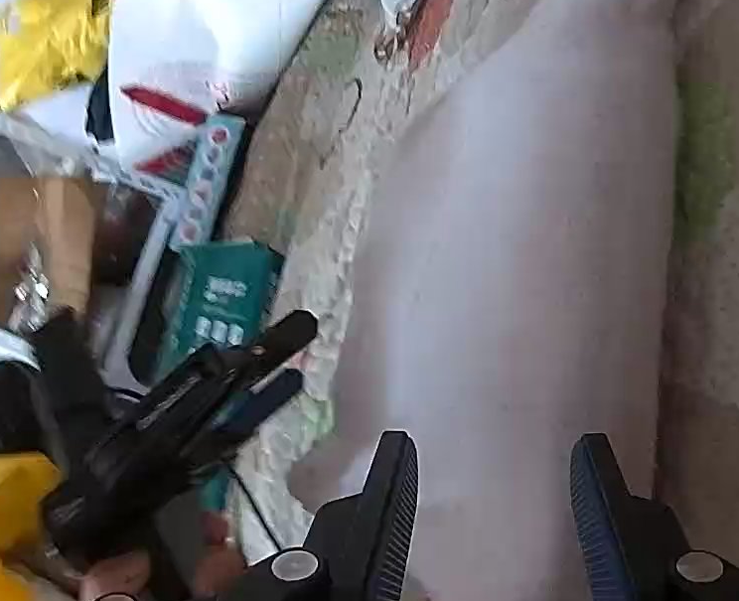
**Question:** is the surface at (683,225) closer than 0.1m to the camera
1. No 2. Yes
**Answer:** 1

**Question:** Of the two, the surface at (298,84) and the surface at (636,199), which one is farther back?
1. the surface at (298,84) 2. the surface at (636,199)
**Answer:** 1

**Question:** Which lies at the greater depth: the surface at (305,268) or the surface at (318,392)?
1. the surface at (318,392) 2. the surface at (305,268)
**Answer:** 2

**Question:** What depth does the camera see the surface at (349,179) at?
1. 0.107m 2. 0.187m 3. 0.327m 4. 0.571m
**Answer:** 4

**Question:** Estimate the distance from the camera to the surface at (369,560).
1. 0.085m 2. 0.044m 3. 0.023m
**Answer:** 1

